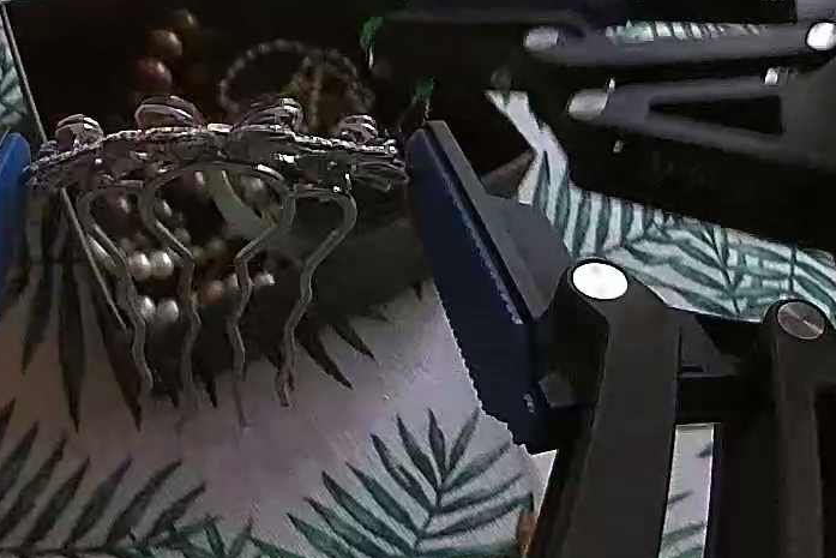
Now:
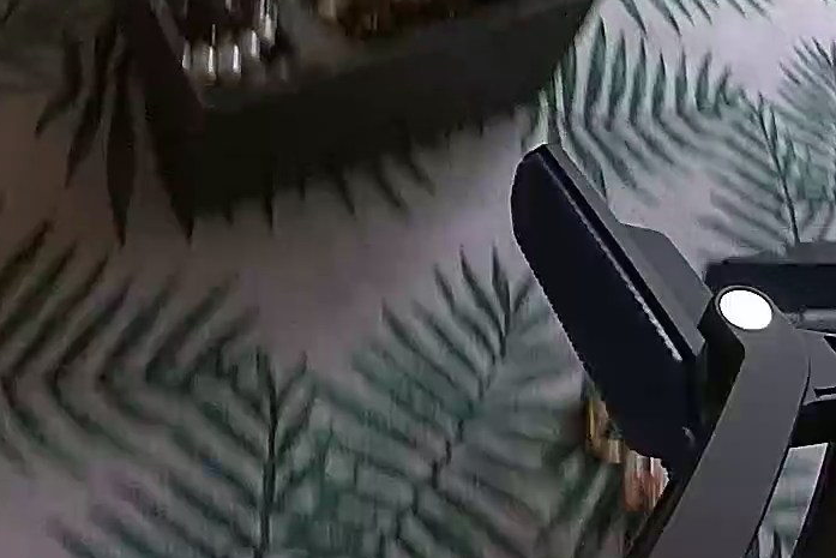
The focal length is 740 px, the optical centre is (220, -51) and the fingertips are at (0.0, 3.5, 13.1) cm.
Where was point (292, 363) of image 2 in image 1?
[239, 528]
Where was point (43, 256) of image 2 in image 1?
[8, 439]
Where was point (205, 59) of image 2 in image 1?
[135, 260]
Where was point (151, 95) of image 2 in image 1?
[92, 286]
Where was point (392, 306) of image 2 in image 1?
[332, 473]
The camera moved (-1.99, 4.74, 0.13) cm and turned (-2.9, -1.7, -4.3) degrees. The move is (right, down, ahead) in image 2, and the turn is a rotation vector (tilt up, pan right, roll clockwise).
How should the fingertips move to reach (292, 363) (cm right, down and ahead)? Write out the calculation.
In image 1: (239, 528)
Lens distortion: too large to triangulate
Depth by eye: about 16.3 cm
Right of the camera: about 1.8 cm
Down from the camera: about 10.3 cm
Offset = (right, down, depth) - fingertips = (1.8, 10.3, 16.3) - (0.0, 3.5, 13.1) = (1.8, 6.8, 3.2) cm
Between the fingers? no
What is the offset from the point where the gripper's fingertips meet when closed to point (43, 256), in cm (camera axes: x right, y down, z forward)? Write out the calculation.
In image 1: (8, 439)
Lens distortion: too large to triangulate
Depth by eye: about 18.2 cm
Right of the camera: about -4.7 cm
Down from the camera: about 8.2 cm
Offset = (right, down, depth) - fingertips = (-4.7, 8.2, 18.2) - (0.0, 3.5, 13.1) = (-4.7, 4.7, 5.1) cm
Between the fingers? no
